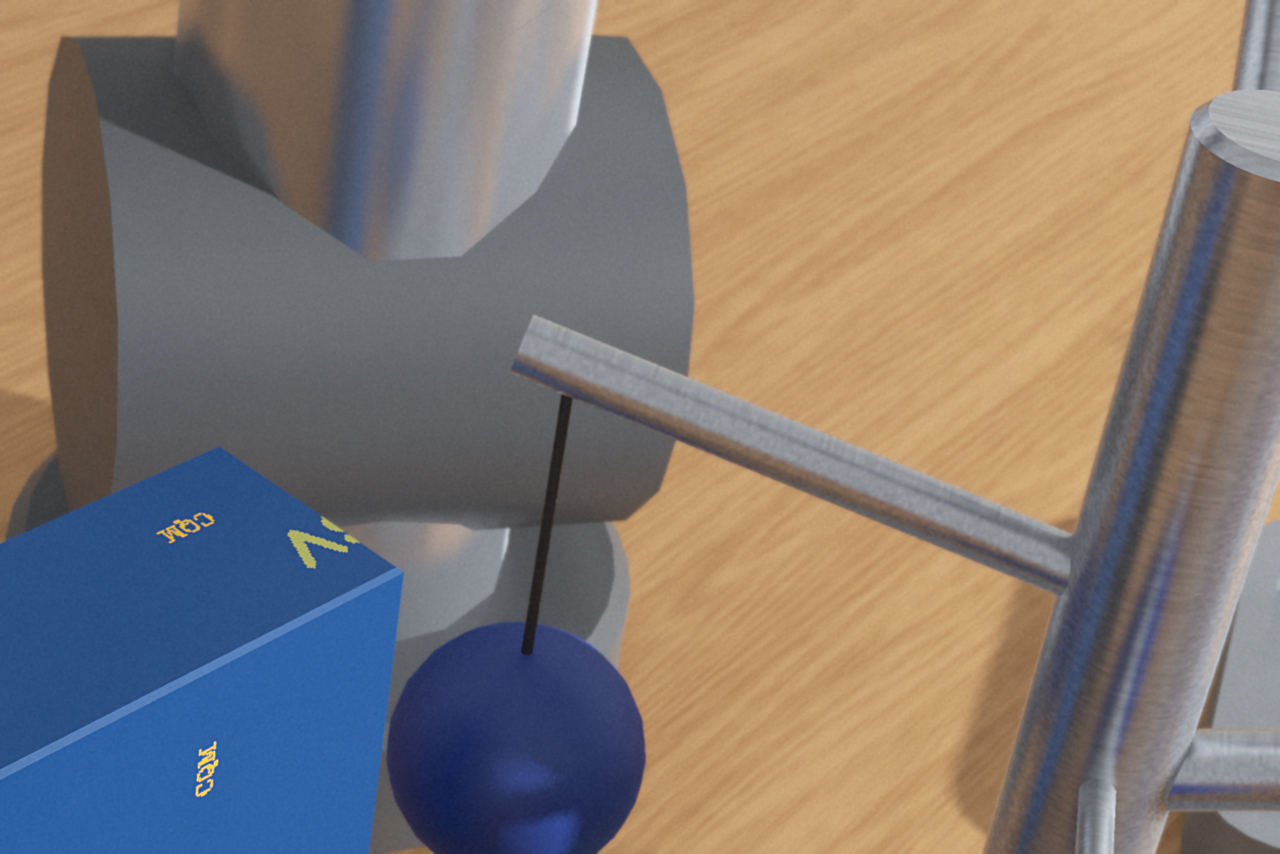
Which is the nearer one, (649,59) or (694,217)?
(694,217)

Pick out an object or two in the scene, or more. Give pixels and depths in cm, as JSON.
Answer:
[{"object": "ball", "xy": [516, 745], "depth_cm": 44.1}]

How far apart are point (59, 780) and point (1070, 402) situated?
45.4 centimetres

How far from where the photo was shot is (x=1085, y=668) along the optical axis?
41.8cm

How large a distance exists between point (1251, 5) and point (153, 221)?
20.1 centimetres

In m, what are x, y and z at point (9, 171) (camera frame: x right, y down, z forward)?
(-0.175, -0.071, 0.779)

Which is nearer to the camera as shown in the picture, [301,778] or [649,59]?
[301,778]

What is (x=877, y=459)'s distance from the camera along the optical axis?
16.50 inches

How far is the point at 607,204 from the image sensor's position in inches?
20.95

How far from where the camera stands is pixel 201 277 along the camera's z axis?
0.506 m

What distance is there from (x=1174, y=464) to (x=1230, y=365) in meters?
0.018

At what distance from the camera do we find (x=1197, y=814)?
600mm

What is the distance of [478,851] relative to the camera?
0.448 m

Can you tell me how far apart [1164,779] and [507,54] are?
0.175m

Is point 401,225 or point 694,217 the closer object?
point 401,225

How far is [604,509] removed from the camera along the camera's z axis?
1.867 feet

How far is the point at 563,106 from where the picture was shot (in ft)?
1.724

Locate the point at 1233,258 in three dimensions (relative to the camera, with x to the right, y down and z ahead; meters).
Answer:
(0.080, -0.023, 0.377)
